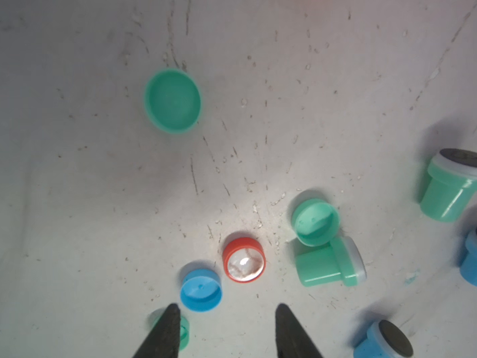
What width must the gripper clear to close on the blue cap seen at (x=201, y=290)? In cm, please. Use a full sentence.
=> The true width of the blue cap seen at (x=201, y=290) is 2.7 centimetres.
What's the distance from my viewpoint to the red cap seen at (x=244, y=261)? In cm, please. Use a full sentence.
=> The red cap seen at (x=244, y=261) lies at roughly 13.6 centimetres from the camera.
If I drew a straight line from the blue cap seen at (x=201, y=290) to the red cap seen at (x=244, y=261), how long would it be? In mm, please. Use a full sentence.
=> The distance of the blue cap seen at (x=201, y=290) from the red cap seen at (x=244, y=261) is about 36 millimetres.
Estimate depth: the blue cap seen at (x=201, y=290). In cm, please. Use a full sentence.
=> The blue cap seen at (x=201, y=290) sits 14.8 centimetres from the camera.
